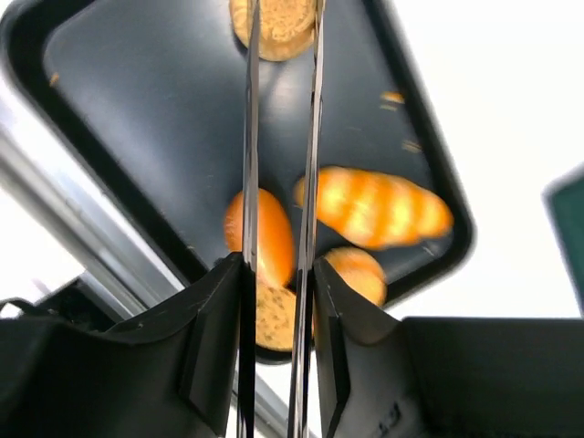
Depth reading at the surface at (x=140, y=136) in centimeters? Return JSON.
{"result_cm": 26.6}
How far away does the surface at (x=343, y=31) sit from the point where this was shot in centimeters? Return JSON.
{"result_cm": 25.7}
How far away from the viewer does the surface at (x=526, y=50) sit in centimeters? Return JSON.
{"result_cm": 27.8}
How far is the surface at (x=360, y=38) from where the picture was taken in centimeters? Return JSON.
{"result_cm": 26.1}
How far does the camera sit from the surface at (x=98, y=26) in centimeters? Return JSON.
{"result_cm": 23.6}
